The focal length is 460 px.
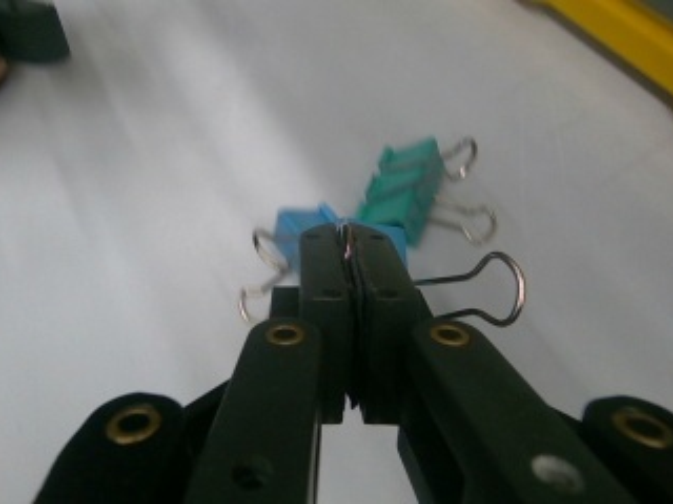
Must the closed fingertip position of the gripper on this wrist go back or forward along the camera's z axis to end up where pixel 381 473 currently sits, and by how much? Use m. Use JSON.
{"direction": "forward", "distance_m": 0.048}

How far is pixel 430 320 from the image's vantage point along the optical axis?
3.11 inches

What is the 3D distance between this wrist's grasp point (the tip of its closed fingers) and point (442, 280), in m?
0.09

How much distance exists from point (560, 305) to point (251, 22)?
0.22m

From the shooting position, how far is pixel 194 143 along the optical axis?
22.5 cm

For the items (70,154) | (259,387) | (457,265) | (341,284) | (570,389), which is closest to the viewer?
(259,387)

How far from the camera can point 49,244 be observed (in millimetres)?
204

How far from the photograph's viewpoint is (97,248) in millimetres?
202

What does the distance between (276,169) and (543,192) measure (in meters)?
0.12

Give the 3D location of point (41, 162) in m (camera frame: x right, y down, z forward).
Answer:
(-0.152, -0.046, 0.223)

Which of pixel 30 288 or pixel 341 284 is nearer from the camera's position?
pixel 341 284

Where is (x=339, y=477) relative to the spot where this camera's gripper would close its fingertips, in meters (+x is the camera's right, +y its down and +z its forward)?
(0.000, 0.073, 0.048)

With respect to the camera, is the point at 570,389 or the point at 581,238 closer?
the point at 570,389

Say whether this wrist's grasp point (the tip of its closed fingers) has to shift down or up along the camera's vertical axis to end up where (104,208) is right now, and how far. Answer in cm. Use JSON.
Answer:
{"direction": "up", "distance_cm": 2.7}

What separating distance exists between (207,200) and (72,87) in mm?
116

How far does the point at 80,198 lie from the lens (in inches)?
8.41

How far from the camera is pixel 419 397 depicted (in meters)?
0.07

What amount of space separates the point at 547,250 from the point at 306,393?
161 mm

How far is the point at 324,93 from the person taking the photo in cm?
23.4

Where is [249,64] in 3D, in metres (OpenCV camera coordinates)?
(-0.048, -0.102, 0.245)

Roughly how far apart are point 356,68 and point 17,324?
0.666 feet

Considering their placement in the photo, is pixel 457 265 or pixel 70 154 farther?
pixel 70 154

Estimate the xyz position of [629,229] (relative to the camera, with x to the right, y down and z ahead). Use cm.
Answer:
(12.0, -0.9, 19.5)

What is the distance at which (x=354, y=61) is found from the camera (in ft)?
0.80

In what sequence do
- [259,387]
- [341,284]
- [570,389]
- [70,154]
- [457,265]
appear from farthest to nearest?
[70,154] > [457,265] > [570,389] > [341,284] > [259,387]

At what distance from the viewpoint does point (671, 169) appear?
0.21 m

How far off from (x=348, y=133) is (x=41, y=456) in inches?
7.45
